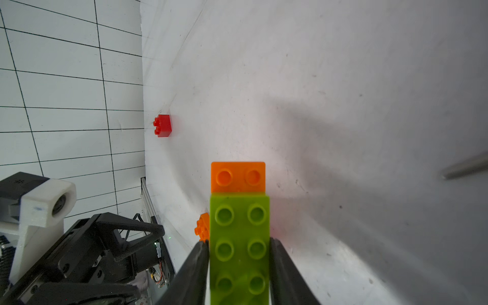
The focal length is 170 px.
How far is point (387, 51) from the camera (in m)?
0.073
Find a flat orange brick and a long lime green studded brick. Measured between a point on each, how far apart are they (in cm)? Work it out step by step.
Flat orange brick: at (237, 176), depth ≈ 9.3 cm
Long lime green studded brick: at (240, 250), depth ≈ 8.6 cm
Gap in the image plane ≈ 3.4 cm
Depth gap = 9.3 − 8.6 = 0.7 cm
Distance = √(gap in the image plane² + depth gap²) = √(3.4² + 0.7²) = 3.5 cm
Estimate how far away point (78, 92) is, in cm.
49.2
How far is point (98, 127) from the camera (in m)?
0.547
